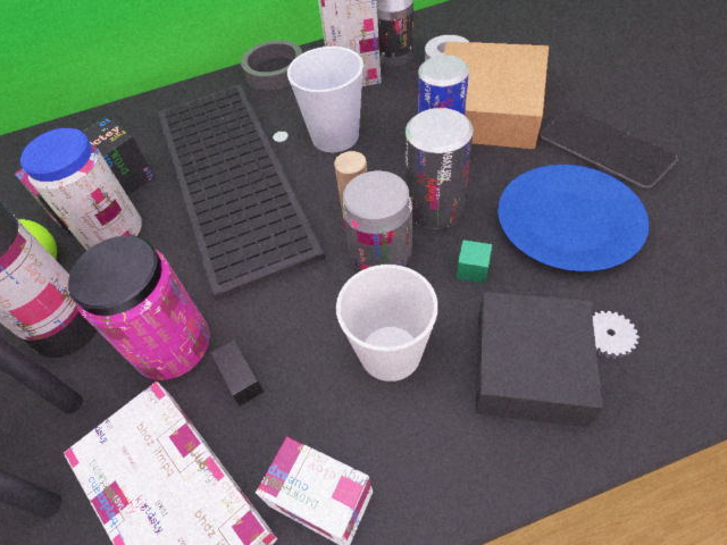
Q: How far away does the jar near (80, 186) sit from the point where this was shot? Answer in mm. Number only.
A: 534
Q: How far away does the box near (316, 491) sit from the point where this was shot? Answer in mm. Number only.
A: 396
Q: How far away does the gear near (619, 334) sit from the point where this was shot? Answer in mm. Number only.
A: 502
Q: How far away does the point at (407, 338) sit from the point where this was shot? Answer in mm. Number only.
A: 520
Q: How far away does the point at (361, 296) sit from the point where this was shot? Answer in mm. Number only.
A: 484
